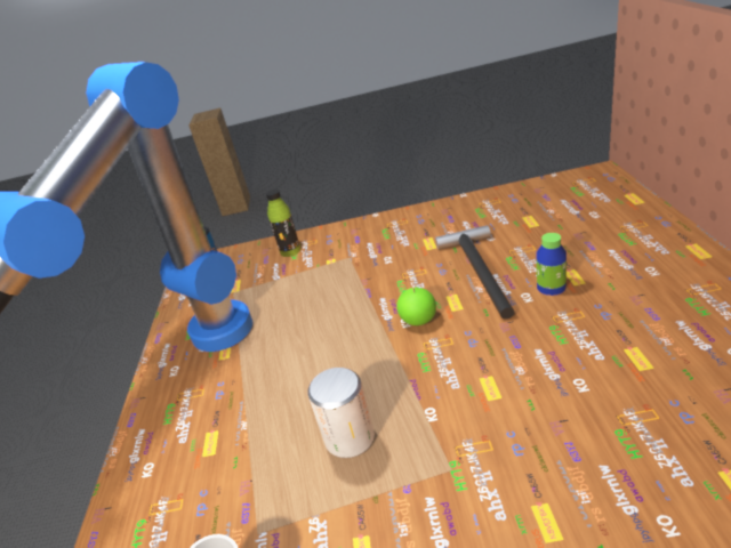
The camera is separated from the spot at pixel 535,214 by 121.4 centimeters.
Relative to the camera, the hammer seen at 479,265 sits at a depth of 105.2 centimeters.
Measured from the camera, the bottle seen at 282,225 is 121.4 centimeters away.
